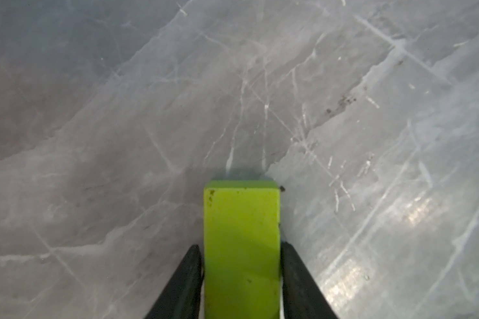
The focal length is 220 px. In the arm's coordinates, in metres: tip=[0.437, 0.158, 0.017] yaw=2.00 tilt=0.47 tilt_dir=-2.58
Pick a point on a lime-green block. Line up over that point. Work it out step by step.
Lime-green block: at (241, 219)
Where the gripper would land: (243, 257)
Gap right in the picture ~ 0.000 m
Gap up in the picture ~ 0.020 m
Picture right, in the arm's axes = (cos(yaw), sin(yaw)) = (cos(2.00), sin(2.00)) = (-0.416, 0.909)
Picture up, in the arm's axes = (-sin(yaw), cos(yaw)) = (-0.909, -0.416)
Move = gap right * picture right + gap up * picture up = 0.000 * (-0.416, 0.909) + 0.020 * (-0.909, -0.416) = (-0.018, -0.008) m
New position = tip + move = (0.437, 0.158) + (-0.018, -0.008) = (0.419, 0.150) m
Distance to move = sqrt((-0.018)**2 + (-0.008)**2) = 0.01970 m
Already lined up (within 0.02 m)? 0.01970 < 0.02, so yes
